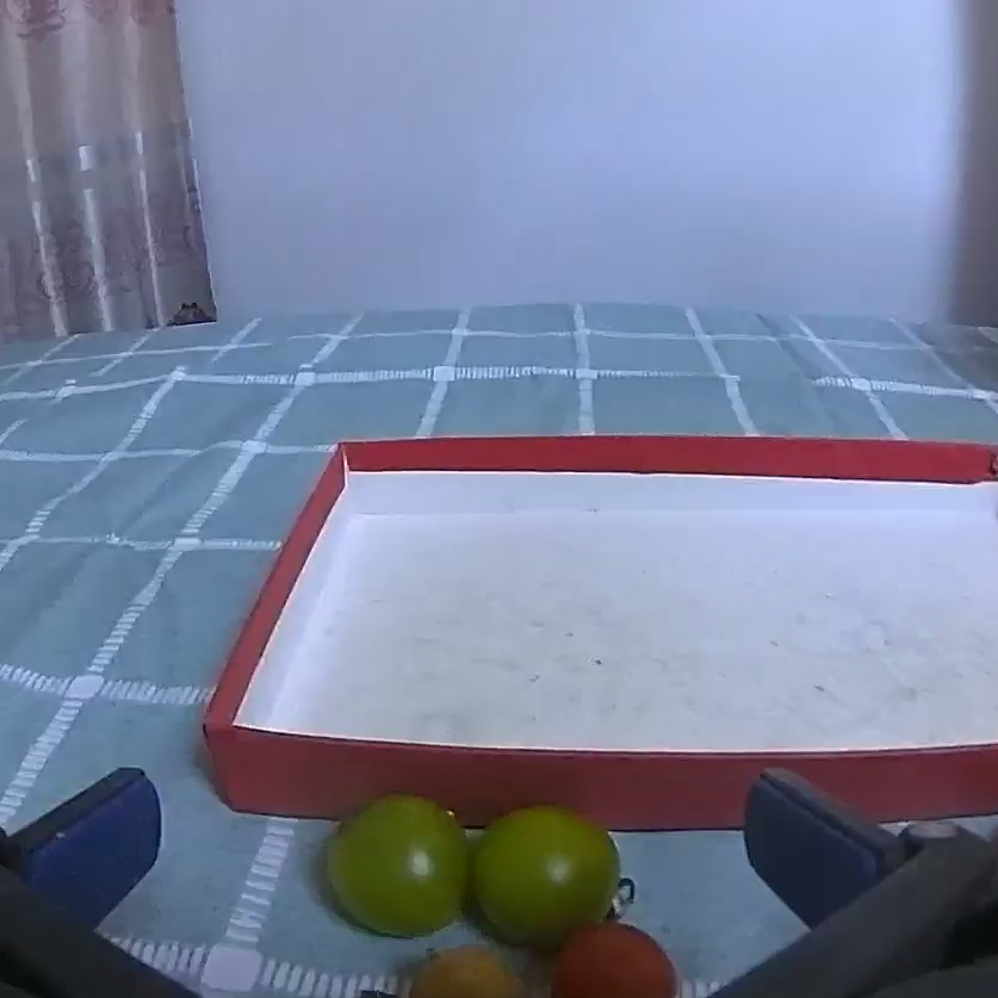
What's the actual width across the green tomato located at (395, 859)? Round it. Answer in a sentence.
The width of the green tomato located at (395, 859) is 3cm.

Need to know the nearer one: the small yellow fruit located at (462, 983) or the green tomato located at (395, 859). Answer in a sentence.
In this photo, of the small yellow fruit located at (462, 983) and the green tomato located at (395, 859), the one closer to the camera is the small yellow fruit.

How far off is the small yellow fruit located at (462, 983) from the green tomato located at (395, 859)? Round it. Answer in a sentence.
The green tomato located at (395, 859) and the small yellow fruit located at (462, 983) sit about 4cm from each other.

